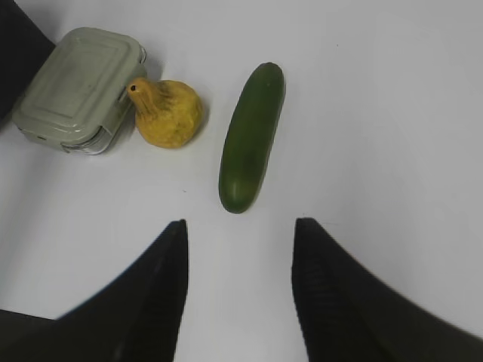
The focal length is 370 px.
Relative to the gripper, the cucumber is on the right.
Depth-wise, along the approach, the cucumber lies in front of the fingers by 0.25 meters.
